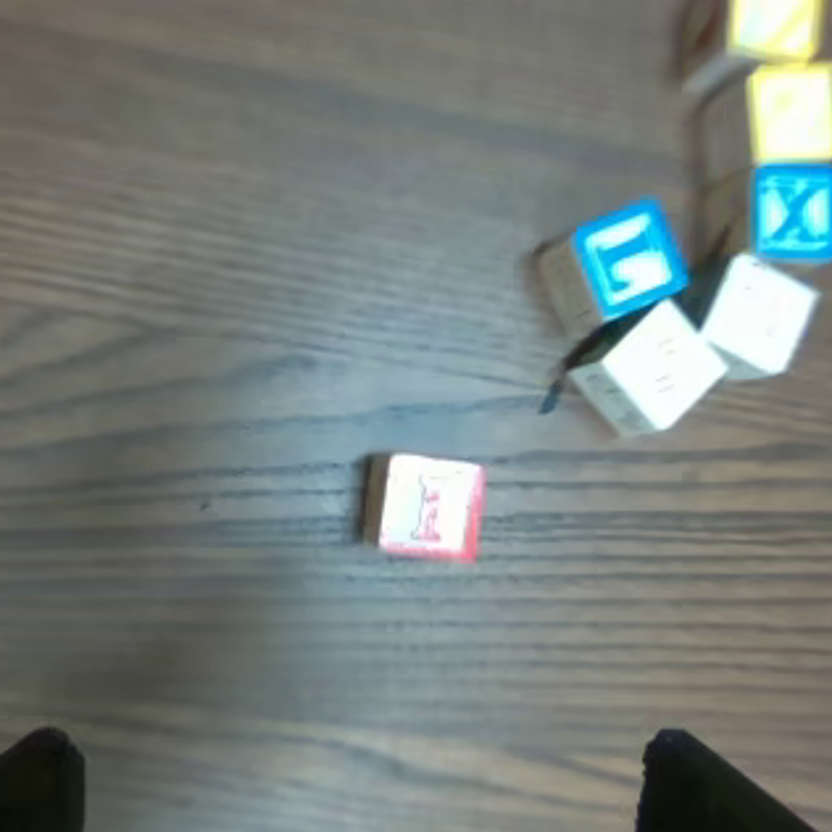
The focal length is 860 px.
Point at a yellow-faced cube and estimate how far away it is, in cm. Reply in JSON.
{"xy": [733, 51], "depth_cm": 26.7}
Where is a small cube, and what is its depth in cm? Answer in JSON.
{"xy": [425, 488], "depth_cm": 25.4}
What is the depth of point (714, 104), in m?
0.28
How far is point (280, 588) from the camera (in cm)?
27.8
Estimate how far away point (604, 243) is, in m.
0.26
